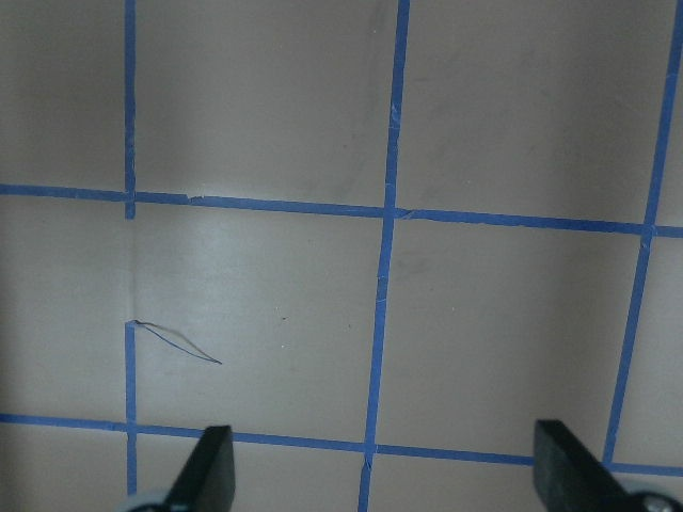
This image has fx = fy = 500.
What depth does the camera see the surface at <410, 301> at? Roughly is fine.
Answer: 19in
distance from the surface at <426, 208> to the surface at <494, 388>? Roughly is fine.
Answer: 8in
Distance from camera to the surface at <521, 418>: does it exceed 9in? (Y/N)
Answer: Y
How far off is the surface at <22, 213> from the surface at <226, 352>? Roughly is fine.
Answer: 9in
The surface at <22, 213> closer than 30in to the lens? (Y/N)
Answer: Y
